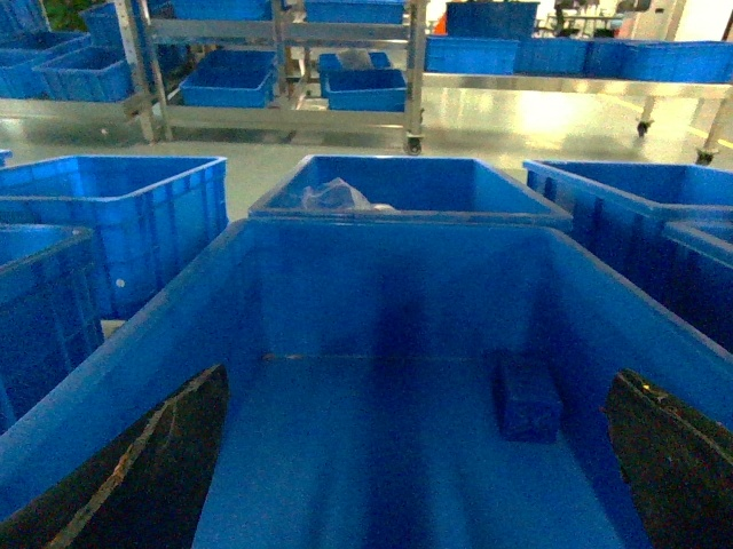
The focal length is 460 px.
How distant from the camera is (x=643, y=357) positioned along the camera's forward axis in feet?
0.968

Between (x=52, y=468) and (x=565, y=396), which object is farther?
(x=565, y=396)

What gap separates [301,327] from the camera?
505mm

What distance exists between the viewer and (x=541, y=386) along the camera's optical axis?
0.400m

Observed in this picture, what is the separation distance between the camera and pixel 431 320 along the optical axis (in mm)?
502

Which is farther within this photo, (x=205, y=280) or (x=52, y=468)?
(x=205, y=280)

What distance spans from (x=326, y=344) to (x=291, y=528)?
212 mm

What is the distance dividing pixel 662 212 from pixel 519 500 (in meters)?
0.345

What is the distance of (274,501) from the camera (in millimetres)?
350

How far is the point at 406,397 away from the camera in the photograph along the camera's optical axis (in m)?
0.460

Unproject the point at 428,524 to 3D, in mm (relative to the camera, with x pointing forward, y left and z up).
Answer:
(337, -38, -175)

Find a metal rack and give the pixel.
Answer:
(281, 114)

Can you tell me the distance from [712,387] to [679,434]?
200mm

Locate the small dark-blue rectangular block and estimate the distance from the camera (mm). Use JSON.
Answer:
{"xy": [527, 400], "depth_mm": 384}

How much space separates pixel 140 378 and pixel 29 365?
17.9 centimetres

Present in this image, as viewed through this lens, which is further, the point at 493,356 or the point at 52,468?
the point at 493,356

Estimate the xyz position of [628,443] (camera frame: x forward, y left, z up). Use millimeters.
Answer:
(93, -51, -32)

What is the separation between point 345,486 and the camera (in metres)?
0.364

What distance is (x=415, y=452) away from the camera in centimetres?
39.7

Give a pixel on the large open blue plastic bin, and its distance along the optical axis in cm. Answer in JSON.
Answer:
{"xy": [389, 287], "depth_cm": 49.0}
